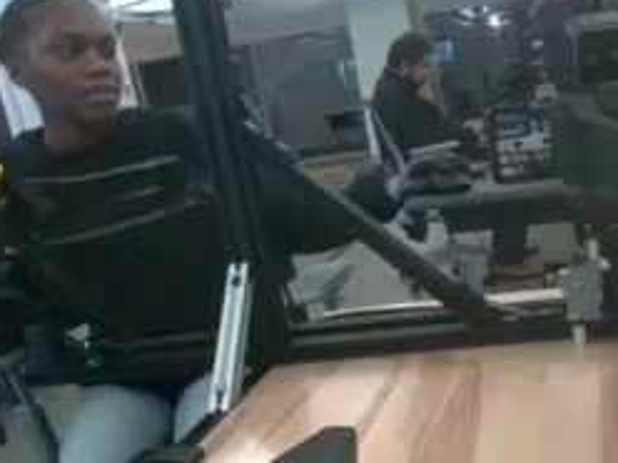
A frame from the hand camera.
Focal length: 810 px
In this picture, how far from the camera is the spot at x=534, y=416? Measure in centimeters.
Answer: 57.8cm
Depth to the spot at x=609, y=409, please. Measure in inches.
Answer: 22.0in
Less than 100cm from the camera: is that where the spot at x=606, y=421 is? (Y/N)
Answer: Y
